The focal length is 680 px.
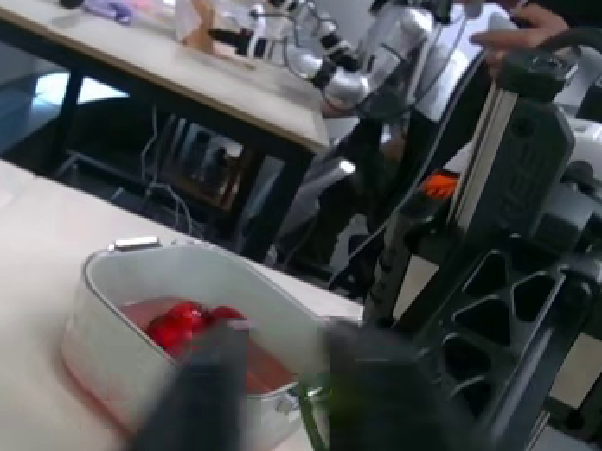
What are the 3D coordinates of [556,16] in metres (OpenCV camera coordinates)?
(0.368, -0.302, 1.068)

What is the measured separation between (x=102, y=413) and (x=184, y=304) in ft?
0.323

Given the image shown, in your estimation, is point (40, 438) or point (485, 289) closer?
point (485, 289)

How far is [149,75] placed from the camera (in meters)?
1.286

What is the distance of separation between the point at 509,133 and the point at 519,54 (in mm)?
15

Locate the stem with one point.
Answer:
(312, 424)

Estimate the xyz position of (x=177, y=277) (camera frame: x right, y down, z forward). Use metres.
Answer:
(-0.091, 0.038, 0.498)

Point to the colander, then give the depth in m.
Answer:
(101, 368), 0.378 m

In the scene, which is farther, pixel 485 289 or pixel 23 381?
pixel 23 381

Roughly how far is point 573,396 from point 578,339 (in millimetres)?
13

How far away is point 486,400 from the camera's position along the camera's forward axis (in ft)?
0.368

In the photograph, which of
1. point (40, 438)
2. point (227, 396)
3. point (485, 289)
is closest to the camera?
point (227, 396)

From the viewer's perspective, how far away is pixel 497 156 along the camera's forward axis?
13.4cm

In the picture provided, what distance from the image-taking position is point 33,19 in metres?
1.251

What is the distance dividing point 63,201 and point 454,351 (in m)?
0.582

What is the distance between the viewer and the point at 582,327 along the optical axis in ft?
0.450

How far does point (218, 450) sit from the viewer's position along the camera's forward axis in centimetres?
6.7

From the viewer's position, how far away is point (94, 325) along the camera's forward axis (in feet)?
1.230

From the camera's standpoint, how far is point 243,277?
49.3 centimetres
